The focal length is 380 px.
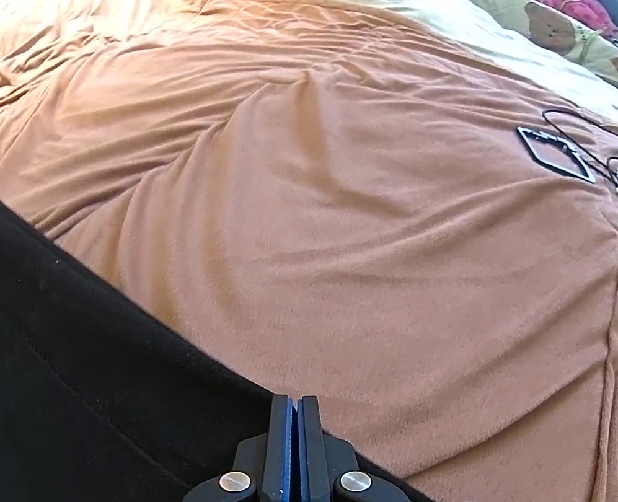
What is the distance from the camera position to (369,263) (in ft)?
0.767

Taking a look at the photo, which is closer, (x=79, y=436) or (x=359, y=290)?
(x=79, y=436)

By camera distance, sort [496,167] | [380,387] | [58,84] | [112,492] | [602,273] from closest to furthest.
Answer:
[112,492], [380,387], [602,273], [496,167], [58,84]

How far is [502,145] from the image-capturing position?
13.78 inches

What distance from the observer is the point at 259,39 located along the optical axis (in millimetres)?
554

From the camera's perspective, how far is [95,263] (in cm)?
22.9

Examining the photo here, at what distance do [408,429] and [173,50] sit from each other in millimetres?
538

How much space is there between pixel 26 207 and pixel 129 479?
10.30 inches

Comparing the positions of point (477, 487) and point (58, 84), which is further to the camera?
point (58, 84)

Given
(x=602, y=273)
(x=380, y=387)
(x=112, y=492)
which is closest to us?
(x=112, y=492)

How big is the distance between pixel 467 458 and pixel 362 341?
0.267 feet

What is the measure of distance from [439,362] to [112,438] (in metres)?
0.160

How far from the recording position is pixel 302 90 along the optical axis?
38.4cm

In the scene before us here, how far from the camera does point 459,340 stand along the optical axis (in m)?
0.197

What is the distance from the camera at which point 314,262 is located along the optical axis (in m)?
0.233

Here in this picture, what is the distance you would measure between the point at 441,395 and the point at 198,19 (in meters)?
0.730

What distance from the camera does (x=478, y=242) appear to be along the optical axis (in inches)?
9.79

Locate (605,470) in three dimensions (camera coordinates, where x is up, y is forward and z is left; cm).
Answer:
(-10.8, 13.7, -16.4)

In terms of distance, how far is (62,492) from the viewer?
10.7 cm

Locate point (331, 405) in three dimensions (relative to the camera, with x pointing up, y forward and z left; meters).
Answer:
(-0.072, 0.172, -0.011)

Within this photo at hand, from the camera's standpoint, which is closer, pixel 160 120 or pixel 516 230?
pixel 516 230

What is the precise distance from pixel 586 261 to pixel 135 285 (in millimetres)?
319

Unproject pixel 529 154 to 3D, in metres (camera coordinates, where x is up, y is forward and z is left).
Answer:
(0.109, 0.349, -0.227)
